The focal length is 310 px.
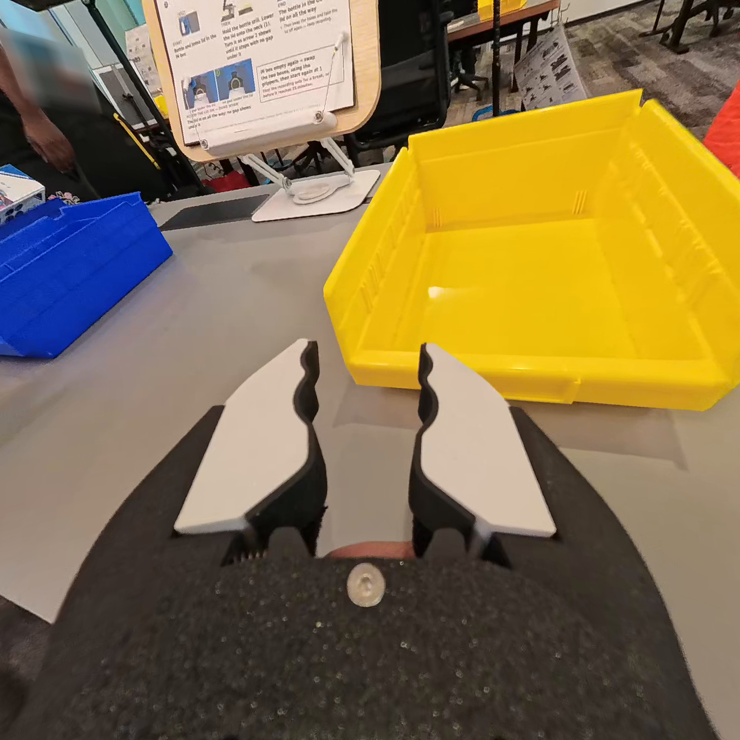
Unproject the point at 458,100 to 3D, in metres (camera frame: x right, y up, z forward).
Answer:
(0.933, 2.843, 3.273)

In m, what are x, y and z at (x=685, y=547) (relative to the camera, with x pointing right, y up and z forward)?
(0.155, -0.087, 0.153)

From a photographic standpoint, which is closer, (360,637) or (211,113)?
(360,637)

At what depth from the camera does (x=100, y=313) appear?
1.536 feet

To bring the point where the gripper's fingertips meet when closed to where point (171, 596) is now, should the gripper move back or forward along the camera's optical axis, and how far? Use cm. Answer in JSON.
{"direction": "back", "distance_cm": 9.2}

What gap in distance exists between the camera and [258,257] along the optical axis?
482 millimetres

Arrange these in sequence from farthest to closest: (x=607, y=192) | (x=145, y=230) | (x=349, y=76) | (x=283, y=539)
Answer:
(x=145, y=230) > (x=349, y=76) > (x=607, y=192) > (x=283, y=539)

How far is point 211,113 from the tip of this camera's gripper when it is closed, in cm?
53.5

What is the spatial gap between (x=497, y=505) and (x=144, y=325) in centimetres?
50.0

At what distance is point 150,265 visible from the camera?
535mm

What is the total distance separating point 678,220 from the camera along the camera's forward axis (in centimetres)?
19.9

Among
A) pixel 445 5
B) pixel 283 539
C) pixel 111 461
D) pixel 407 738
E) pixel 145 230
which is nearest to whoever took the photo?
pixel 407 738

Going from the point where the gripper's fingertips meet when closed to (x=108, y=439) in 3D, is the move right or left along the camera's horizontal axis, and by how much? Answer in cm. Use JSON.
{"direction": "left", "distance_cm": 25.0}

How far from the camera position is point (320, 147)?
2.815m

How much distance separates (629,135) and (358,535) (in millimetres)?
404

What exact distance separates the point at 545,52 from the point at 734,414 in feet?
7.751

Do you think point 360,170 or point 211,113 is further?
point 360,170

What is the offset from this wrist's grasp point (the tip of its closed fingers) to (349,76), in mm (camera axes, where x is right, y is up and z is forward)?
(-25, 355, 244)

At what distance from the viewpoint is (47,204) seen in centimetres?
73.0

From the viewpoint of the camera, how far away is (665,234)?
211 mm

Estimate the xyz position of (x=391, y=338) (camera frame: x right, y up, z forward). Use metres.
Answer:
(0.018, 0.028, 0.273)

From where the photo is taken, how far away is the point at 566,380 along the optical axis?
0.175 m

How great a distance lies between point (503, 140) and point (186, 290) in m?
0.454

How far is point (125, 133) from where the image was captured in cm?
163.3

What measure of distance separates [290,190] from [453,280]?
0.463 meters

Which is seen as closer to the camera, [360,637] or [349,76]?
[360,637]

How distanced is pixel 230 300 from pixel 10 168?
2.443 feet
